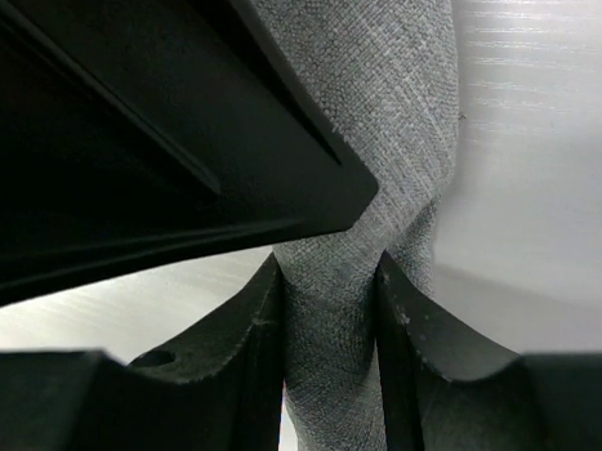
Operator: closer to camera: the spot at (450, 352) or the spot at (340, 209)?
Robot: The spot at (450, 352)
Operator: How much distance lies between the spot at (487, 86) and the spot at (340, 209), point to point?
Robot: 0.055 meters
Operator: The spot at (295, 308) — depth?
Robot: 0.120 meters
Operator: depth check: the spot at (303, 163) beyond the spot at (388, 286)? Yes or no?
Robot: No
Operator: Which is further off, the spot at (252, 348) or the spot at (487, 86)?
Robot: The spot at (487, 86)
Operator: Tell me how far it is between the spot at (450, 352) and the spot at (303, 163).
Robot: 0.041 meters
